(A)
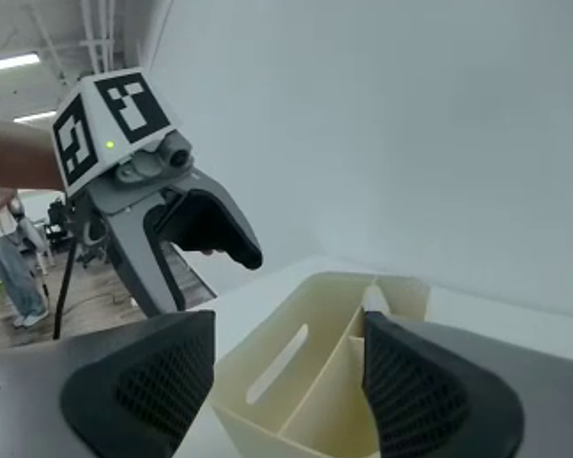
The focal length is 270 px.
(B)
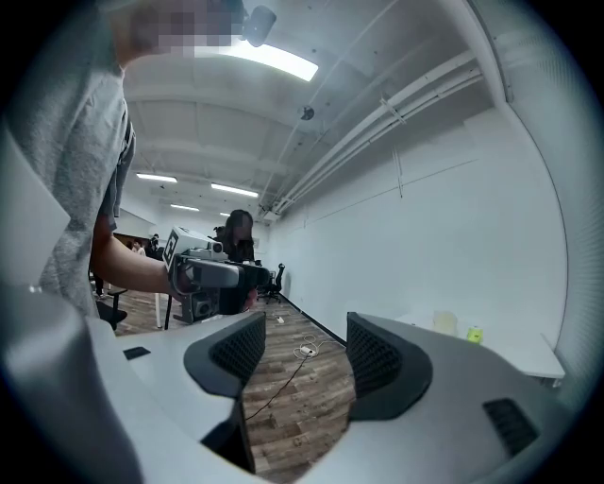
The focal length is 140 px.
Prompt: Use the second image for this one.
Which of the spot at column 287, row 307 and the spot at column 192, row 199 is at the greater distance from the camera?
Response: The spot at column 192, row 199.

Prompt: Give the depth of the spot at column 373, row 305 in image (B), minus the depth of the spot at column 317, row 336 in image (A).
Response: 1225mm.

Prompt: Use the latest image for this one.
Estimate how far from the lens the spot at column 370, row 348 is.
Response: 64mm.

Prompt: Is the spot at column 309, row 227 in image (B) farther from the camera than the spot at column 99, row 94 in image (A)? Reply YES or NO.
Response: YES.

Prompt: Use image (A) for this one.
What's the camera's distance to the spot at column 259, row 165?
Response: 892mm.

